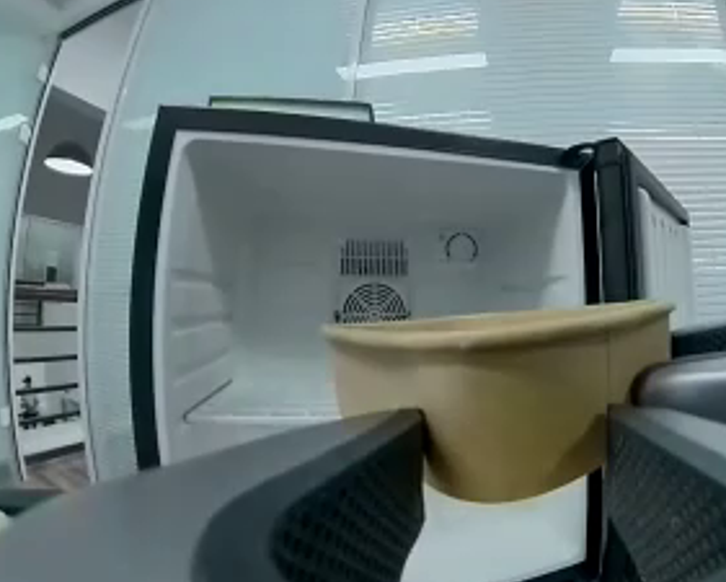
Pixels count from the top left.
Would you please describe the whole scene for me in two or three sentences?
A gripper with dark grey fingers is holding a tan, bowl-like container in front of a small open fridge. The fridge has a white interior, a dark frame and vents on its back wall. Behind it are pale glass-like panels, and another area with shelves can be seen through a gap on the left.
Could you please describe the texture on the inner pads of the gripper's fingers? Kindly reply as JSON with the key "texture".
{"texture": "a raised, crosshatched grip pattern"}
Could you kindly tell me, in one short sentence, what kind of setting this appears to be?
It is an indoor space with pale, glassy wall panels and overhead lighting.
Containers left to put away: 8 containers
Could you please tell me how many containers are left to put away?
8 containers left
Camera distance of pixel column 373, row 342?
about 0.131 metres
